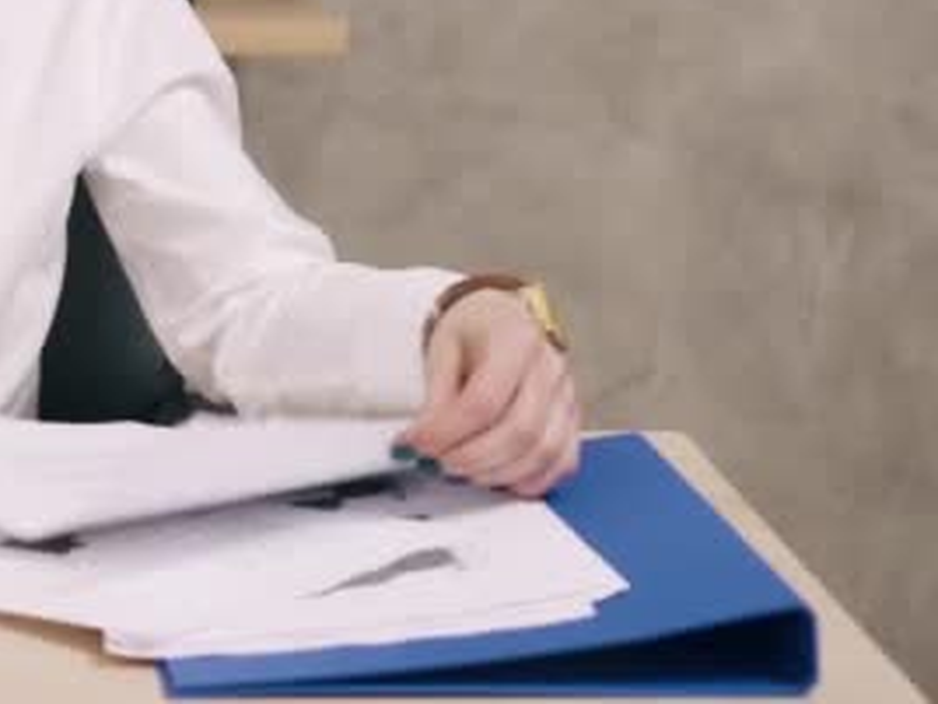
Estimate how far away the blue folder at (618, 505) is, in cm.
285.0
